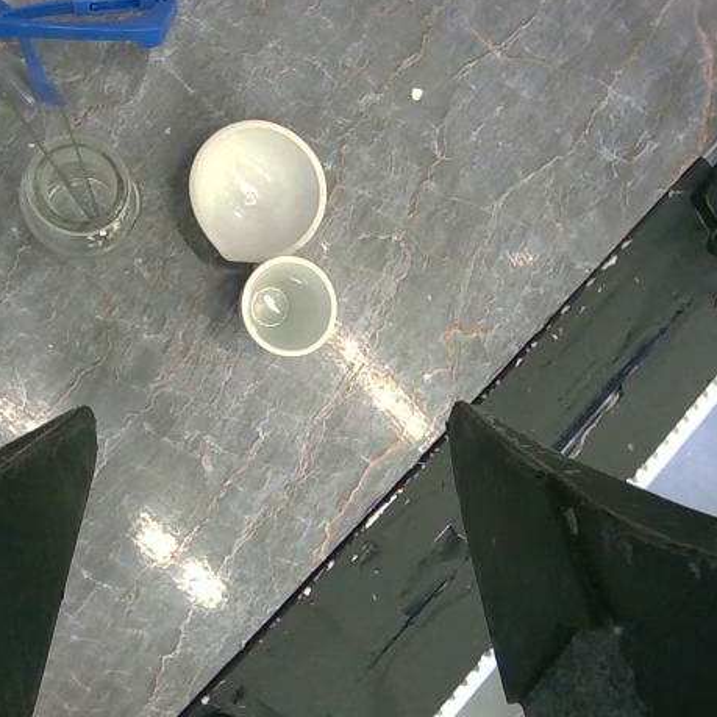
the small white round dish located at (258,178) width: 0.065 metres
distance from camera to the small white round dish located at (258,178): 0.292 metres
